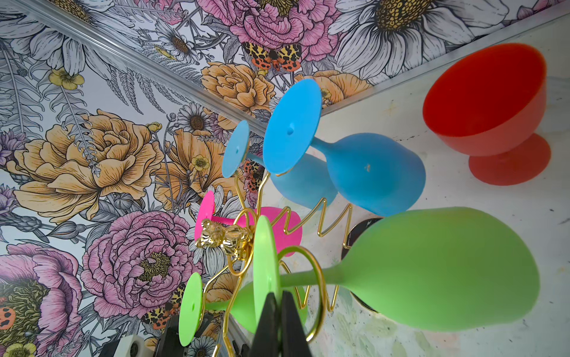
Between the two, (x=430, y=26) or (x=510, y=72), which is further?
(x=430, y=26)

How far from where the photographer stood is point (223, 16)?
17.53 inches

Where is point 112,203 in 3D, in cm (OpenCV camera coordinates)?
(-52.3, 4.3, 62.7)

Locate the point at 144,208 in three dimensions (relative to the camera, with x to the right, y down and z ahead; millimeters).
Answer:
(-453, 62, 673)

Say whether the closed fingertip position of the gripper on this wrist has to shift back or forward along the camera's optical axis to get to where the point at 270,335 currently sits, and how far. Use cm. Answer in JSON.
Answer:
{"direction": "back", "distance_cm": 2.7}

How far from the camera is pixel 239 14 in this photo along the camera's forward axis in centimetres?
43.1

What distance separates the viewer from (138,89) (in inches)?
25.98

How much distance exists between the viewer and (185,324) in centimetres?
24.7

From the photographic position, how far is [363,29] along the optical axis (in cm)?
39.3

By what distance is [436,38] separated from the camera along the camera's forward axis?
375 millimetres

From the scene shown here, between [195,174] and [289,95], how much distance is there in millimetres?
667

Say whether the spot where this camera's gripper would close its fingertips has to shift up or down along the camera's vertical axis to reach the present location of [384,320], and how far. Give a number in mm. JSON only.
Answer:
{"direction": "down", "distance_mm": 162}

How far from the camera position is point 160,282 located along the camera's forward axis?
27.62 inches

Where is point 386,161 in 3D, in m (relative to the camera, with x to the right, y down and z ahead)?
(0.105, -0.025, 0.194)

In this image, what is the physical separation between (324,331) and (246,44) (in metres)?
0.657

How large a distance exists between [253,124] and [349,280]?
2.716 ft

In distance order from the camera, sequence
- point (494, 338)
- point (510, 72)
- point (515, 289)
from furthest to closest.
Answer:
1. point (494, 338)
2. point (510, 72)
3. point (515, 289)

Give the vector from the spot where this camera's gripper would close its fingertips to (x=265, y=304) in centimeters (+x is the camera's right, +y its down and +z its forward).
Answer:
(-0.5, -0.5, -1.0)

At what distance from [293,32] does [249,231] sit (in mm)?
435

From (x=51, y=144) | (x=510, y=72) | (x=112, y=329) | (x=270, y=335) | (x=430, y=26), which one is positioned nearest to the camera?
(x=270, y=335)

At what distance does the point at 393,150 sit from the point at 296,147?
115 mm

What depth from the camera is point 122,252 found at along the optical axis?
64.2 centimetres

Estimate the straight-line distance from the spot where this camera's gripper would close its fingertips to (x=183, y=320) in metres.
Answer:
0.230

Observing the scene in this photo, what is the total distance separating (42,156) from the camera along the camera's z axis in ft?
1.782

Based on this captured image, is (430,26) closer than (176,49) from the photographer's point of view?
Yes

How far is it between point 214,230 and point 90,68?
739 millimetres

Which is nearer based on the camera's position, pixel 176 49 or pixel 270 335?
pixel 270 335
